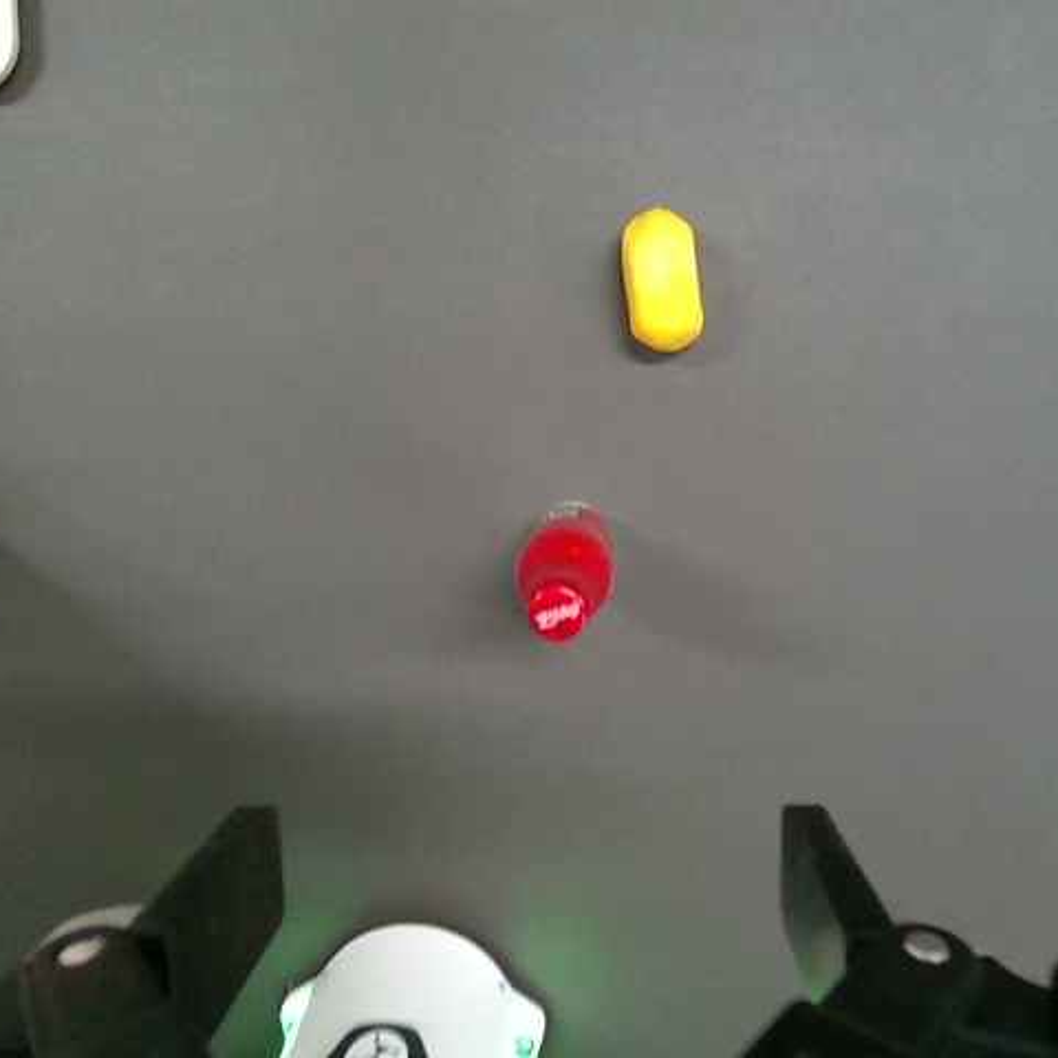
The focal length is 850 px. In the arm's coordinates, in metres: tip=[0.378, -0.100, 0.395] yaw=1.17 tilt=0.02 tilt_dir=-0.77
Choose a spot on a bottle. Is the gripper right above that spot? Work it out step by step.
Bottle: pixel (567, 574)
Going straight down, the gripper lands at: (560, 567)
Error right in the image ~ 0.003 m
Error up in the image ~ -0.003 m
Image right, in the arm's axes = (cos(yaw), sin(yaw)) = (cos(1.17), sin(1.17)) = (0.390, 0.921)
Image up, in the arm's axes = (-sin(yaw), cos(yaw)) = (-0.921, 0.390)
Move = error right * image right + error up * image up = 0.003 * (0.390, 0.921) + (-0.003) * (-0.921, 0.390) = (0.004, 0.002) m
Target = tip + move = (0.378, -0.100) + (0.004, 0.002) = (0.382, -0.098) m
Distance to move = sqrt(0.004**2 + 0.002**2) = 0.004 m
Lined up (within 0.02 m)? 0.004 < 0.02, so yes
